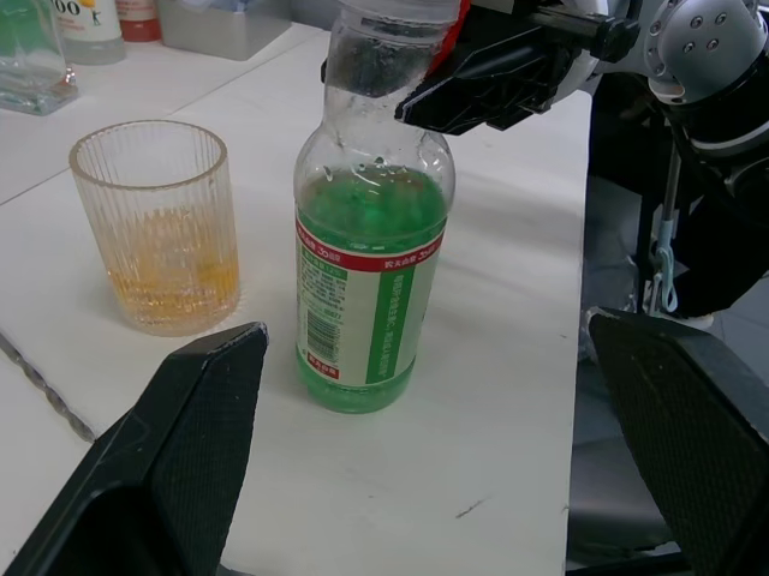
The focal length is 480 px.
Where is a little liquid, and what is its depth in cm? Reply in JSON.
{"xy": [168, 282], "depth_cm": 24.1}
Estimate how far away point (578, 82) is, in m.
0.192
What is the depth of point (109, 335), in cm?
25.7
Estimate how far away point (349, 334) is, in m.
0.203
